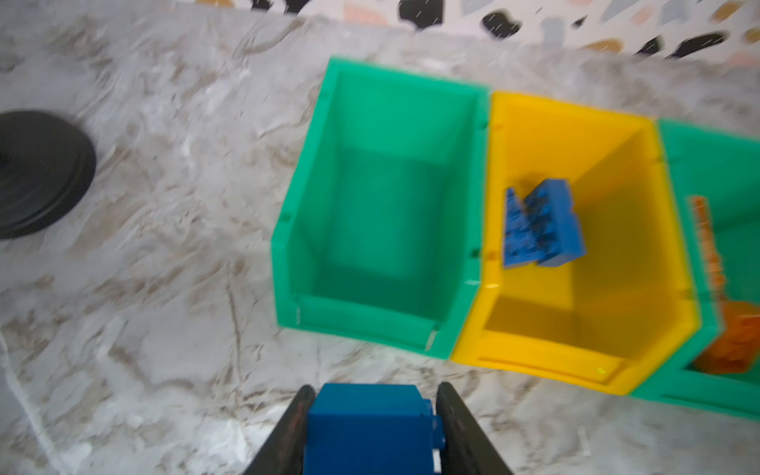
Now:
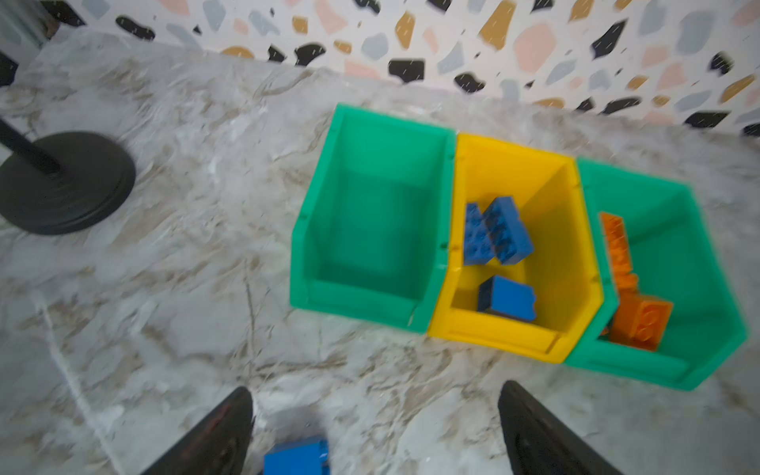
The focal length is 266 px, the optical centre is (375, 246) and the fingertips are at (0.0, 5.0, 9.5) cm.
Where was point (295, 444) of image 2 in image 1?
out of view
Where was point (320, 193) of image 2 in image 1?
[308, 182]
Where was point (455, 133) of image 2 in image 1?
[489, 93]
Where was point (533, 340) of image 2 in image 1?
[589, 368]
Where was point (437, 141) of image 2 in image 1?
[464, 104]
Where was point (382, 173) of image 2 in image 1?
[392, 148]
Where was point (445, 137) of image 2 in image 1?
[476, 99]
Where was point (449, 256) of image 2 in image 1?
[482, 268]
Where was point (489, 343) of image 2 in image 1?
[531, 371]
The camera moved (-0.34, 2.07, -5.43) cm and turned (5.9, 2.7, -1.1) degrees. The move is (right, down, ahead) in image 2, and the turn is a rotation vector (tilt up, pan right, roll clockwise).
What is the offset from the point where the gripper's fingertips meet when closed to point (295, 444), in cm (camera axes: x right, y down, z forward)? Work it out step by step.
Same point in image 1: out of view, so can't triangulate
Depth by eye: about 20.2 cm
Right of the camera: about -6.1 cm
Down from the camera: about 14.0 cm
From the fingertips = (right, down, depth) - fingertips = (-6.1, 14.0, 20.2) - (0.0, 5.0, 9.5) = (-6.1, 9.0, 10.7) cm
Between the fingers? no
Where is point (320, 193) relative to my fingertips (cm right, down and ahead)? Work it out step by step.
Same point in image 1: (308, 182)
Lens distortion: small
Corrected for the turn = (308, 182) rotated by (-5.9, -2.7, 1.1) degrees = (297, 208)
Shift in x = 297 - 320 = -23 px
Pixels from centre = 297 - 375 = -78 px
Depth = (focal length * move right - pixels from centre * move ahead) / shift = (266 * (-0.34) - (-78) * (-5.43)) / (-23) = (-90.44 - 423.54) / (-23) = -513.98 / (-23) = 22.3 cm
Right of the camera: about -4.7 cm
Down from the camera: about -4.2 cm
From the fingertips = (right, down, depth) - fingertips = (-4.7, -4.2, 22.3) - (0.0, 5.0, 9.5) = (-4.7, -9.2, 12.8) cm
Between the fingers? no
